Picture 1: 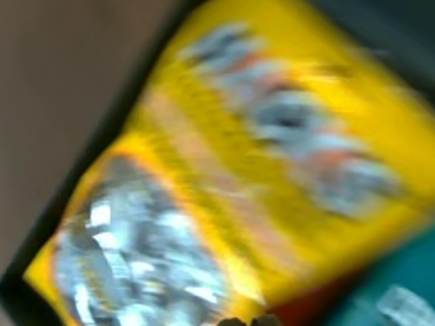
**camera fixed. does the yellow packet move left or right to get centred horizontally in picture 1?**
Left

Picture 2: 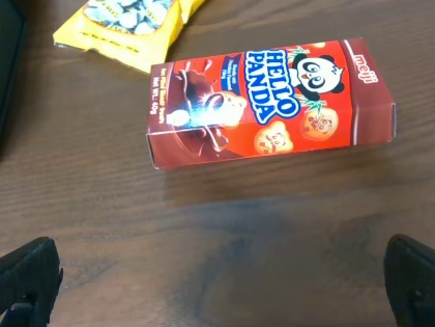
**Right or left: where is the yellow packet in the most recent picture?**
Left

